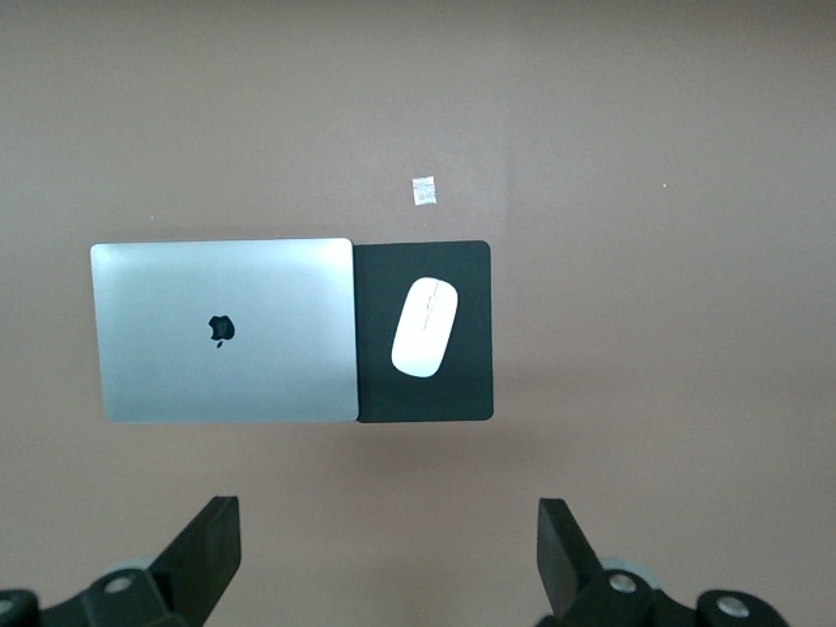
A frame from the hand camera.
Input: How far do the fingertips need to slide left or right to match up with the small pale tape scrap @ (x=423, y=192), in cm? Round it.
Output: right: 1 cm
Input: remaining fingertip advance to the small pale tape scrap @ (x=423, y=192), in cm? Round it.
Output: 41 cm
